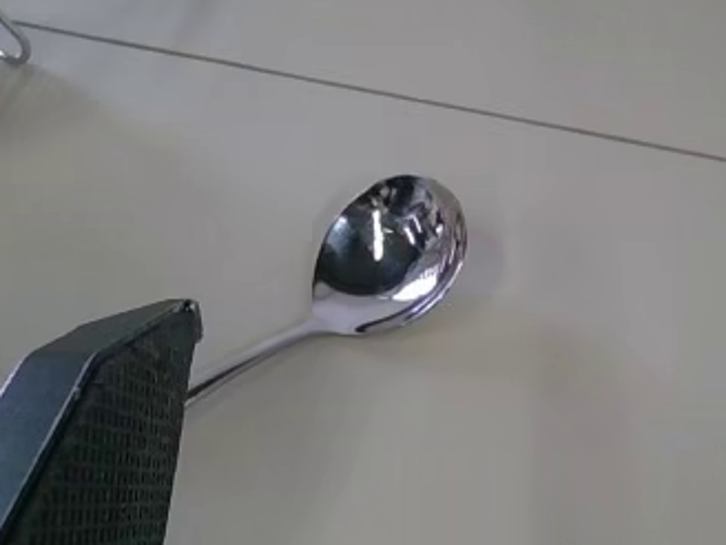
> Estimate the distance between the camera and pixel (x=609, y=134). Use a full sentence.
In this image, the depth of pixel (x=609, y=134) is roughly 12 in.
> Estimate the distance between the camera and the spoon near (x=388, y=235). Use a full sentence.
In this image, the depth of the spoon near (x=388, y=235) is roughly 9 in.
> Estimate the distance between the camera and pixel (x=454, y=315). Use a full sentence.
In this image, the depth of pixel (x=454, y=315) is roughly 9 in.
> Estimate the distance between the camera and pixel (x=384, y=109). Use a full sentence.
In this image, the depth of pixel (x=384, y=109) is roughly 12 in.
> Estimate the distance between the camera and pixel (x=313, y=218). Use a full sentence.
In this image, the depth of pixel (x=313, y=218) is roughly 11 in.
